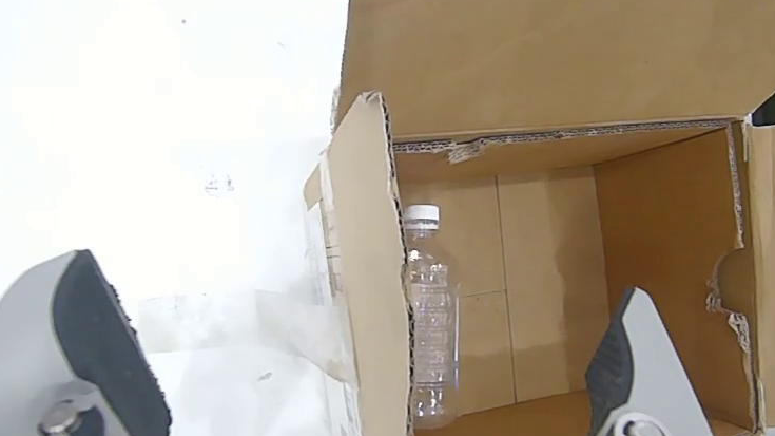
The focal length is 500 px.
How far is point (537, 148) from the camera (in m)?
0.351
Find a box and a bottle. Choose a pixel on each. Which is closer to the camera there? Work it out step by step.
Box: at (567, 91), depth ~ 28.8 cm
Bottle: at (431, 285), depth ~ 42.5 cm
Compare the depths: 28.8 < 42.5
Answer: box
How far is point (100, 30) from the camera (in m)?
0.399
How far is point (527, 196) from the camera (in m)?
0.488
